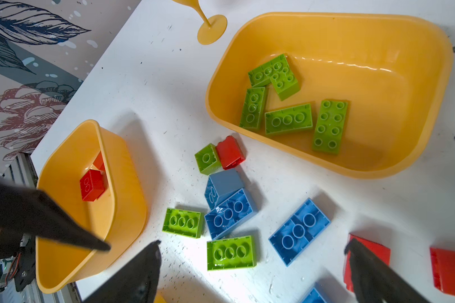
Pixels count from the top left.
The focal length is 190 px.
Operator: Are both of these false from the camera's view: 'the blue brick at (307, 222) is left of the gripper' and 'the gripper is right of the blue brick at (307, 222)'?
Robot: Yes.
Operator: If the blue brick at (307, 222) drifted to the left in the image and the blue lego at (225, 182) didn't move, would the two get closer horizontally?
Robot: Yes.
